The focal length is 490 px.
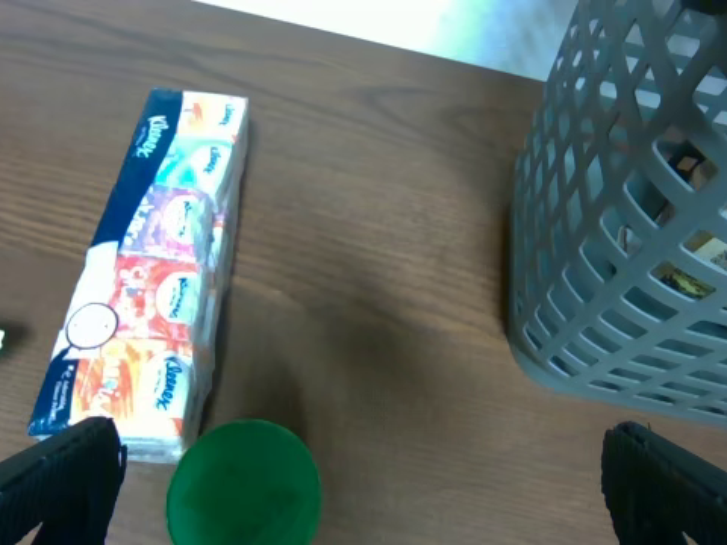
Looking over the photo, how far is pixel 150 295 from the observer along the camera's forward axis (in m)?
0.281

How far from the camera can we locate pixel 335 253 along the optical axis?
15.21 inches

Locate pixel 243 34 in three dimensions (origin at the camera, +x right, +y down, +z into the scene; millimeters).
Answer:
(-128, -254, 521)

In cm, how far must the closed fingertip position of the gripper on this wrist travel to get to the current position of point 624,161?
17.2

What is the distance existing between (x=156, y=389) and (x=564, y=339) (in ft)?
0.738

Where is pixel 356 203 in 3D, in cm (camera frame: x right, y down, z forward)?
(-0.6, -5.8, 41.7)

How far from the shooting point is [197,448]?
215mm

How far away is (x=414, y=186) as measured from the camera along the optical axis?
1.434ft

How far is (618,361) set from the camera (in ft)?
0.874

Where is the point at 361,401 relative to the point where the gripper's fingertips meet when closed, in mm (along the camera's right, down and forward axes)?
(-1, 52, 229)

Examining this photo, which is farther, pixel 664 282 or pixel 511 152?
pixel 511 152

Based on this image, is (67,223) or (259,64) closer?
(67,223)

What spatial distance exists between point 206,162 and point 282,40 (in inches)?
10.04

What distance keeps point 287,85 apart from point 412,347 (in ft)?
0.973

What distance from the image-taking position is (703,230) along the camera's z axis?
176mm

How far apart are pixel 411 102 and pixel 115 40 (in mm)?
301

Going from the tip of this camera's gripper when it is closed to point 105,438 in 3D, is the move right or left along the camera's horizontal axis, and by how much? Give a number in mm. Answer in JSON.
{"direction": "left", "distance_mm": 47}

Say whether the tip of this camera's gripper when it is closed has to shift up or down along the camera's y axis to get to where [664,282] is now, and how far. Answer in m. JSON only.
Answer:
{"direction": "up", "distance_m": 0.030}

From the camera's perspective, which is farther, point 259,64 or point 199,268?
point 259,64

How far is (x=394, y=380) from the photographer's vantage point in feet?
1.103

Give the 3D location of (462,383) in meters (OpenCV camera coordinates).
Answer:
(0.069, 0.077, 0.342)

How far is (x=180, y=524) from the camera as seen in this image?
19.8cm

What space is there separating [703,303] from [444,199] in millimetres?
256

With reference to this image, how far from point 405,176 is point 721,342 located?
0.279 metres

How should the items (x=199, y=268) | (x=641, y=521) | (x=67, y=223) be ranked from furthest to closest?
1. (x=67, y=223)
2. (x=199, y=268)
3. (x=641, y=521)

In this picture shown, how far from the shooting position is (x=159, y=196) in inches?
12.43

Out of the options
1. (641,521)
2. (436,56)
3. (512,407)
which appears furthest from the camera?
(436,56)
